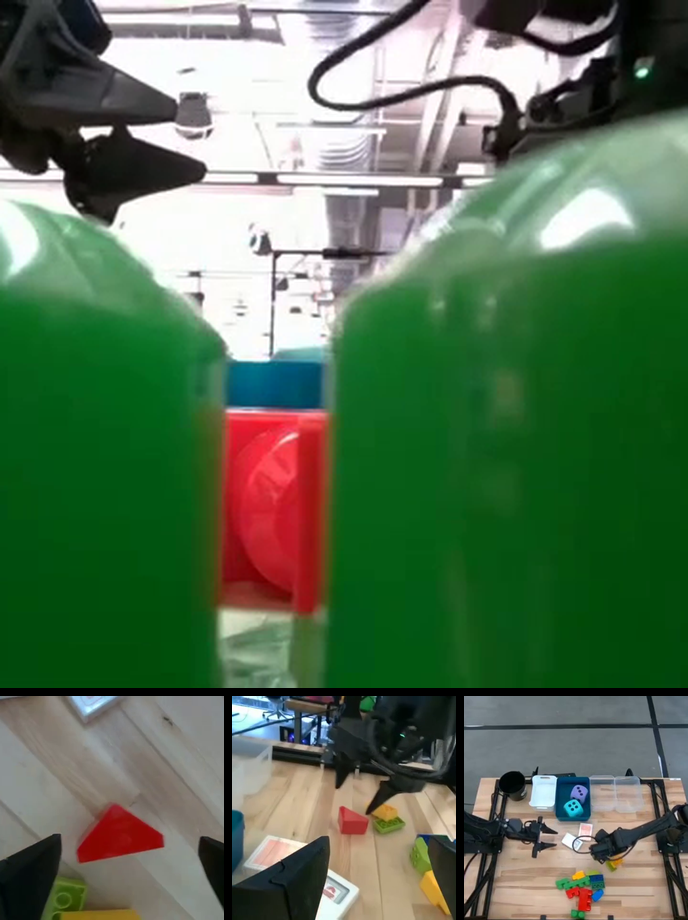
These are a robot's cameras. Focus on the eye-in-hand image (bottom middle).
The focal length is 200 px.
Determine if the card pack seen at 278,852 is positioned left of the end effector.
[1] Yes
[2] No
1

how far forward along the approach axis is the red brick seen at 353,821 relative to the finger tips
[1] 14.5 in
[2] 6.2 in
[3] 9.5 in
3

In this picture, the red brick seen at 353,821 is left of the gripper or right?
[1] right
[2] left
2

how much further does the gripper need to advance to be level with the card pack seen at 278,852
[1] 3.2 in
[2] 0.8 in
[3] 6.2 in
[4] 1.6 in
3

